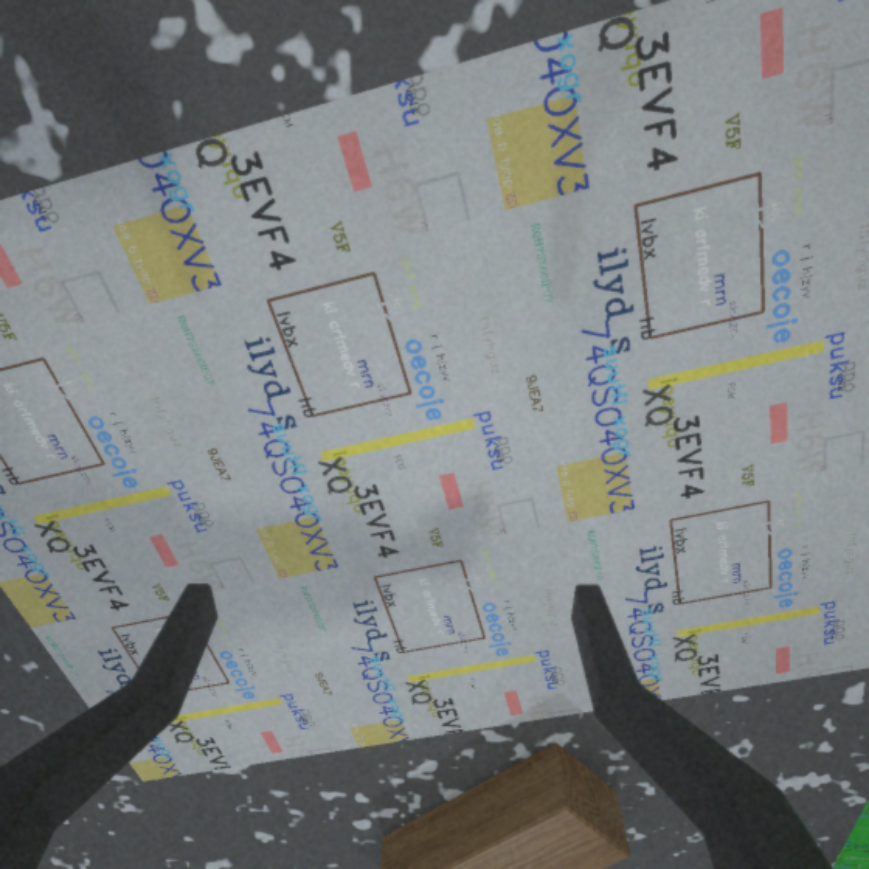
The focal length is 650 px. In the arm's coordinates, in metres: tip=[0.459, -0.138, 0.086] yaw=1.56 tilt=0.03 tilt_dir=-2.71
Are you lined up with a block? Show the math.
Block: at (519, 823)
Where the gripper would land: (406, 485)
Gap right in the picture ≈ 0.038 m
Gap up in the picture ≈ -0.127 m
Picture right, in the arm's axes = (cos(yaw), sin(yaw)) = (cos(1.56), sin(1.56)) = (0.011, 1.000)
Picture up, in the arm's axes = (-sin(yaw), cos(yaw)) = (-1.000, 0.011)
Move = gap right × picture right + gap up × picture up = 0.038 × (0.011, 1.000) + (-0.127) × (-1.000, 0.011) = (0.127, 0.037) m
Target = tip + move = (0.459, -0.138) + (0.127, 0.037) = (0.586, -0.101) m
Distance to move = √(0.127² + 0.037²) = 0.132 m
Lined up (within 0.02 m)? 0.132 ≥ 0.02, so no
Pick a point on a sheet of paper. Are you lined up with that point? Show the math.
Sheet of paper: at (458, 388)
Where the gripper would land: (406, 485)
Gap right in the picture ≈ 0.015 m
Gap up in the picture ≈ 0.030 m
Picture right, in the arm's axes = (cos(yaw), sin(yaw)) = (cos(1.56), sin(1.56)) = (0.011, 1.000)
Picture up, in the arm's axes = (-sin(yaw), cos(yaw)) = (-1.000, 0.011)
Move = gap right × picture right + gap up × picture up = 0.015 × (0.011, 1.000) + 0.030 × (-1.000, 0.011) = (-0.030, 0.015) m
Target = tip + move = (0.459, -0.138) + (-0.030, 0.015) = (0.429, -0.123) m
Distance to move = √((-0.030)² + 0.015²) = 0.034 m
Lined up (within 0.02 m)? 0.034 ≥ 0.02, so no
